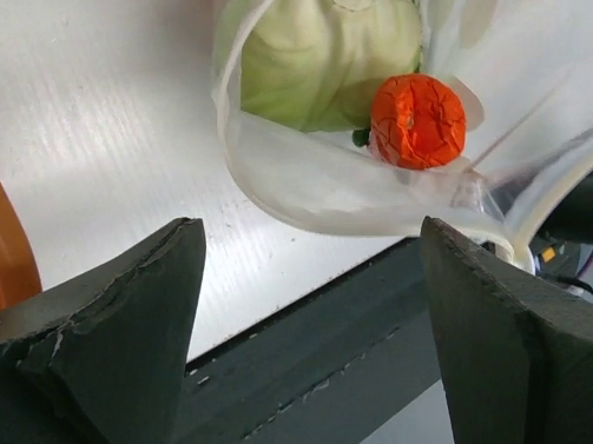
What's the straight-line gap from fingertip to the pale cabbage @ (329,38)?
9.1 centimeters.
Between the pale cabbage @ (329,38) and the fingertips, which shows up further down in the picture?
The fingertips.
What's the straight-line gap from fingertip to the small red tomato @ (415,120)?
7.2 centimeters.
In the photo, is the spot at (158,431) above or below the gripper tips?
Below.
